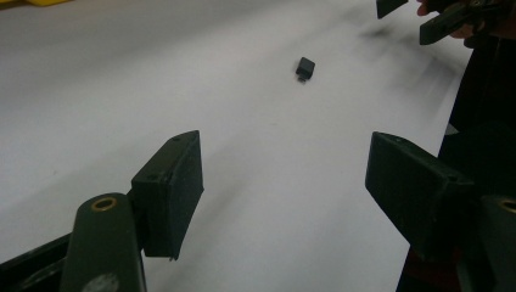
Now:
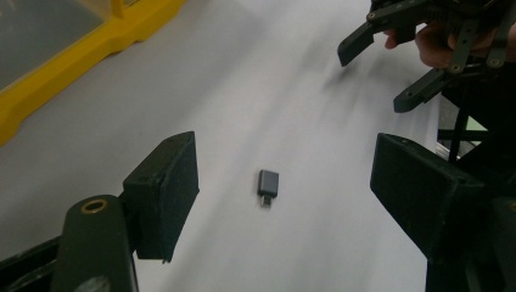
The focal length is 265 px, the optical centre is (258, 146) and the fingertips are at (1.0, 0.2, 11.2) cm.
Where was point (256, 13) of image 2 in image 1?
out of view
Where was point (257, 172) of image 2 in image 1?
[297, 61]
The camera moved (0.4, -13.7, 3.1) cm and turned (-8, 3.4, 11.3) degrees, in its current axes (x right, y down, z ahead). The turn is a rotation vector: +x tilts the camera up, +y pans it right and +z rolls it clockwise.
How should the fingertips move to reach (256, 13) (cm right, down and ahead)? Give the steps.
Same point in image 1: out of view, so can't triangulate
Depth ≈ 29.0 cm
Right of the camera = (x − centre x) × depth ÷ focal length = (256 − 258) × 29.0 ÷ 265 = -0.2 cm
Down from the camera = (y − centre y) × depth ÷ focal length = (13 − 146) × 29.0 ÷ 265 = -14.6 cm
Offset = (right, down, depth) − fingertips = (-0.2, -14.6, 29.0) − (1.0, 0.2, 11.2) = (-1.2, -14.8, 17.8) cm
Between the fingers? no
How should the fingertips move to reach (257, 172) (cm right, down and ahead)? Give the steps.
Same point in image 1: (297, 61)
Lens distortion: small
Corrected for the turn = (297, 61) rotated by (8, -3.4, -11.3) degrees = (261, 14)
Parallax in y = 14 − 172 = -158 px
Pixels from centre = 14 − 146 = -132 px
Depth = (focal length × move down − pixels from centre × move ahead) ÷ parallax = (265 × (-13.7) − (-132) × 3.1) ÷ (-158) = (-3630.5 − (-409.2)) ÷ (-158) = -3221.3 ÷ (-158) = 20.4 cm
Right of the camera = (x − centre x) × depth ÷ focal length = (257 − 258) × 20.4 ÷ 265 = -0.1 cm
Down from the camera = (y − centre y) × depth ÷ focal length = (172 − 146) × 20.4 ÷ 265 = 2.0 cm
Offset = (right, down, depth) − fingertips = (-0.1, 2.0, 20.4) − (1.0, 0.2, 11.2) = (-1.1, 1.8, 9.2) cm
Between the fingers? no
